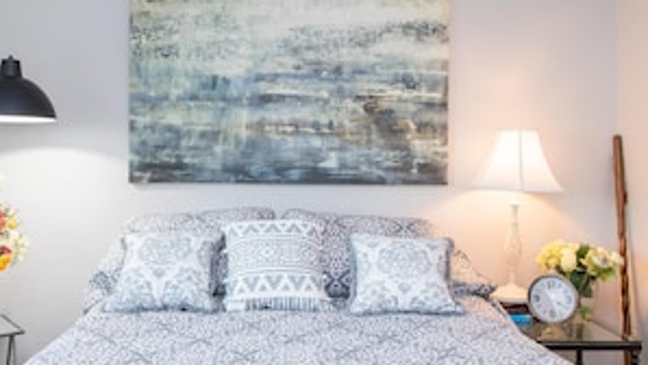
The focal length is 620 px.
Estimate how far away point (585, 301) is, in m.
2.823
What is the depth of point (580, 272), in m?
2.789
